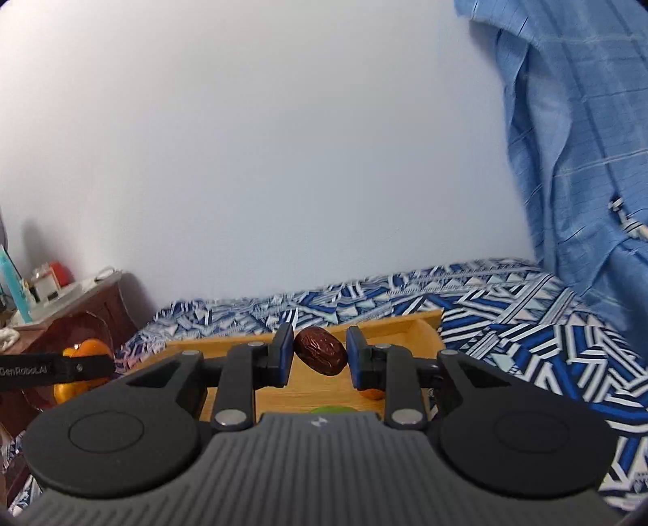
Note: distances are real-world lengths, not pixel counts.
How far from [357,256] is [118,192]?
23.92 inches

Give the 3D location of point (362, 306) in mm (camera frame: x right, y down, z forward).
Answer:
(61, 71, 440)

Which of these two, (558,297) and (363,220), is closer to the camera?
(558,297)

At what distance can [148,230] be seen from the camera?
647 mm

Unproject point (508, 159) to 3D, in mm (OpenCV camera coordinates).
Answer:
(347, -184, 463)

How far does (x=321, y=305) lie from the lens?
48.2 centimetres

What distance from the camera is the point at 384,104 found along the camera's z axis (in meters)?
0.48

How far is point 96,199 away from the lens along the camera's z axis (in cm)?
64.4

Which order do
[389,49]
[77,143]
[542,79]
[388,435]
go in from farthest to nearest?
1. [77,143]
2. [389,49]
3. [542,79]
4. [388,435]

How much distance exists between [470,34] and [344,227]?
0.46 meters

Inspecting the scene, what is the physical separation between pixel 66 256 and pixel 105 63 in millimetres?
625

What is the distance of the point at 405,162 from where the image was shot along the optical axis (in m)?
0.51

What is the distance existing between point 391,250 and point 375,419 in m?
0.53

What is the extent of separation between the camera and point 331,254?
1.936 ft

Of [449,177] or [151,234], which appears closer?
[449,177]

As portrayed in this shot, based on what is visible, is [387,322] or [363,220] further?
[363,220]

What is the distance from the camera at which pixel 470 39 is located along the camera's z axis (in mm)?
399

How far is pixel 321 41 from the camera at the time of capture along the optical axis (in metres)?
0.45

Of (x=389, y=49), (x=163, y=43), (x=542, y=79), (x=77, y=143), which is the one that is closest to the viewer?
(x=542, y=79)

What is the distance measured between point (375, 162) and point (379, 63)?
0.613ft

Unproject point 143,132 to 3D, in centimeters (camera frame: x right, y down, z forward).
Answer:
(-40.5, -28.6, 56.1)

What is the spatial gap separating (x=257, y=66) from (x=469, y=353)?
574 mm

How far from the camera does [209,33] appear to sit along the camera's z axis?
46.2cm
